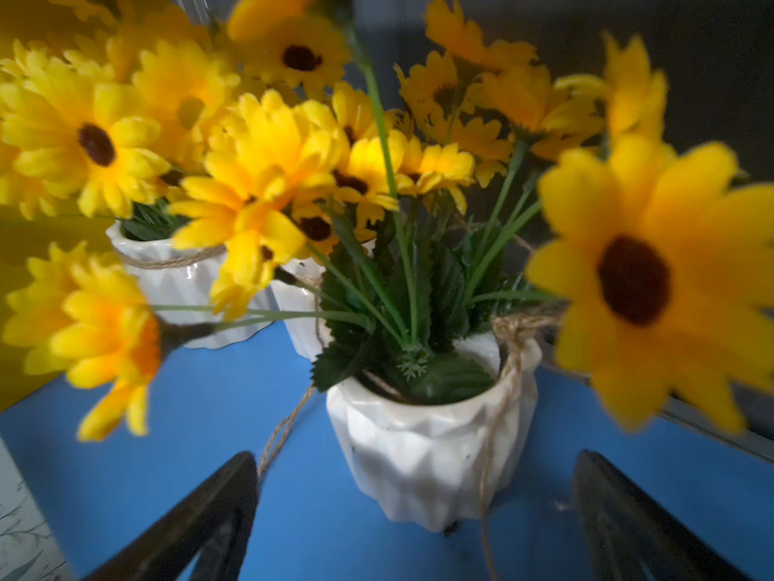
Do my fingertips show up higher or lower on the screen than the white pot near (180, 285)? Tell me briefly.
The fingertips are lower in the image.

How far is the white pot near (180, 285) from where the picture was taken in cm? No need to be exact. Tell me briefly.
The estimated depth of the white pot near (180, 285) from the camera is 21 centimetres.

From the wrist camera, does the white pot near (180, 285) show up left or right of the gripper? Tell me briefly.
Relative to my fingers, the white pot near (180, 285) is on my left.

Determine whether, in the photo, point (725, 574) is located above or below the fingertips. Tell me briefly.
Point (725, 574) appears below the fingertips in the photo.

